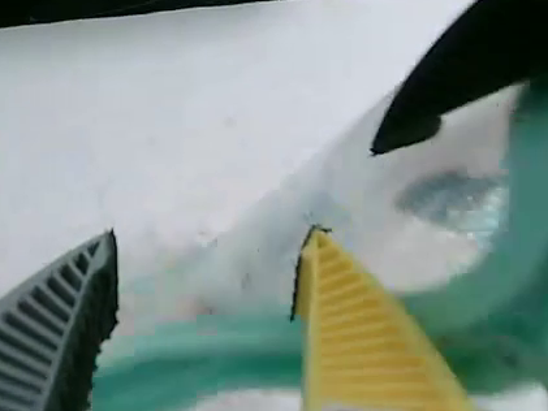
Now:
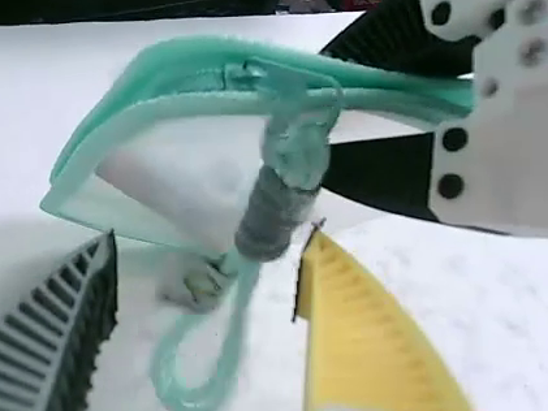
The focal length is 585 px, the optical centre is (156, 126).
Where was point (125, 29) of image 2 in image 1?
[125, 29]
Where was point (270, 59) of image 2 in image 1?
moved
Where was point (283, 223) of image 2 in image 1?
moved
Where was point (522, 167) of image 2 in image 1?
out of view
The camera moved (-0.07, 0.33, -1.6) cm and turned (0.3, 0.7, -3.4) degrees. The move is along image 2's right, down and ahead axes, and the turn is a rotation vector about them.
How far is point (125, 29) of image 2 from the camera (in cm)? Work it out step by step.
Same point in image 1: (125, 29)
Lens distortion: small
Corrected for the turn = (125, 29) rotated by (-0.3, -0.7, 3.4) degrees = (124, 30)
Disparity in x = 124 − 125 = -1 px, too small to triangulate
Depth by eye ≈ 54.5 cm
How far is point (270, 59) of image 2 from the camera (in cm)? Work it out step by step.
Same point in image 1: it moved, so can't triangulate
Depth by eye ≈ 16.6 cm
